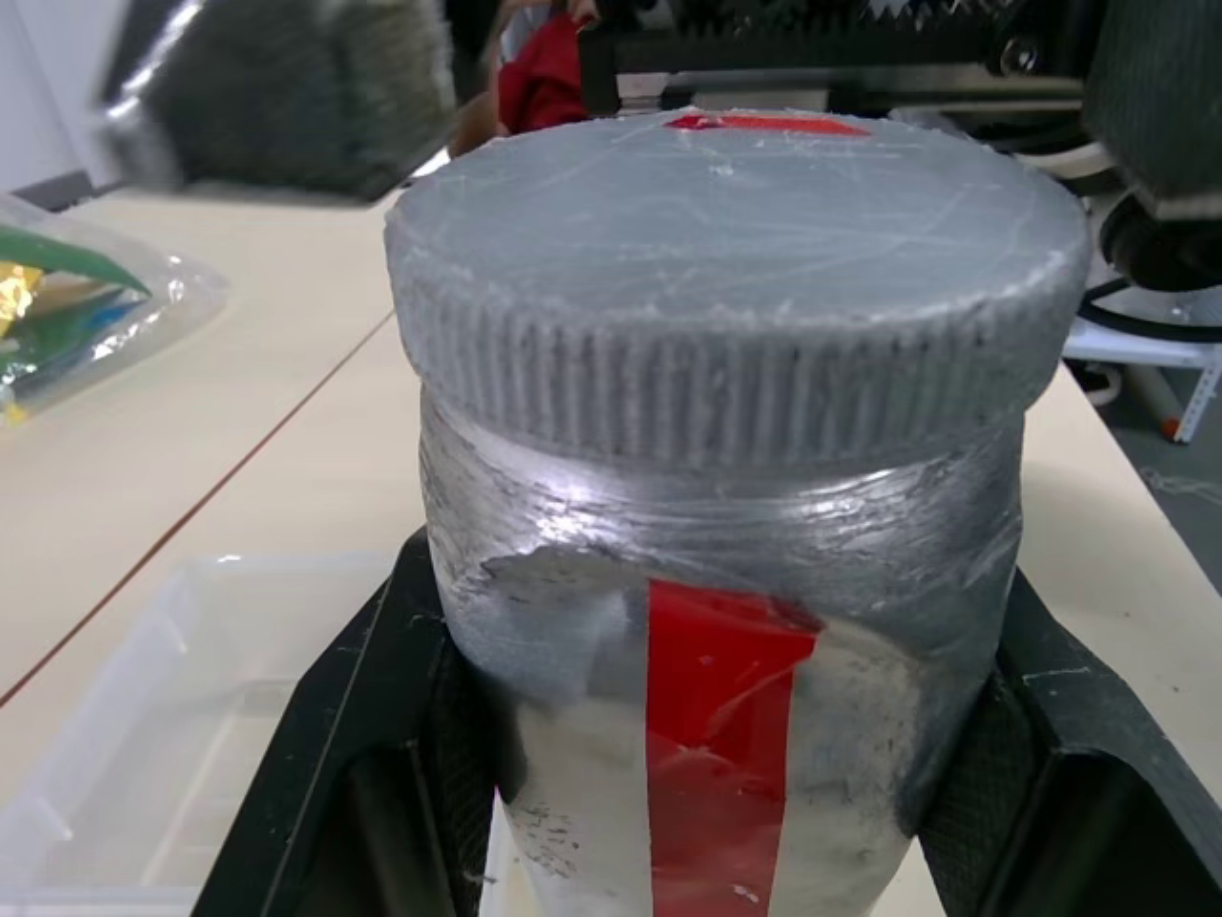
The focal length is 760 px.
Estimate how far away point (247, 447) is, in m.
0.319
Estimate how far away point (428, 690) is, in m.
0.062
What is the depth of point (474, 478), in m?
0.056
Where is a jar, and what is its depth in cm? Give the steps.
Pixel: (737, 717)
Endpoints: (428, 513), (1018, 513)
Span in pixels = 1018 - 428 = 590 px
Physical span ≈ 4.7 cm
Depth = focal length * physical span / span in pixels = 760 * 4.7 / 590 = 6.1 cm
